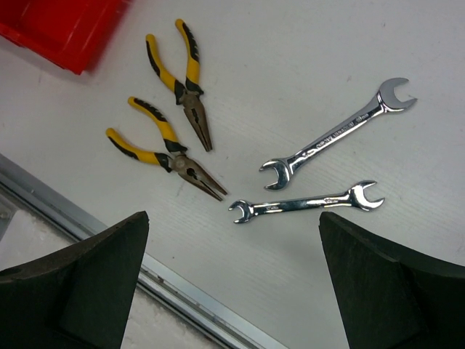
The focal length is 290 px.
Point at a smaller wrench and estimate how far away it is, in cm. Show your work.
Location: (305, 203)
Endpoints: (242, 215), (365, 196)
Apparent size = √((365 − 242)² + (215 − 196)²) = 124 px
True size ≈ 12.1 cm
Depth = focal length × true size / apparent size = 290 × 12.1 / 124 = 28.3 cm
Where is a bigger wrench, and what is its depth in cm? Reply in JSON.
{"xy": [338, 131], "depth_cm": 28.5}
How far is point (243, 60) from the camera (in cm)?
31.9
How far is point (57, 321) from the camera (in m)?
0.074
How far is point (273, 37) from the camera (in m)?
0.315
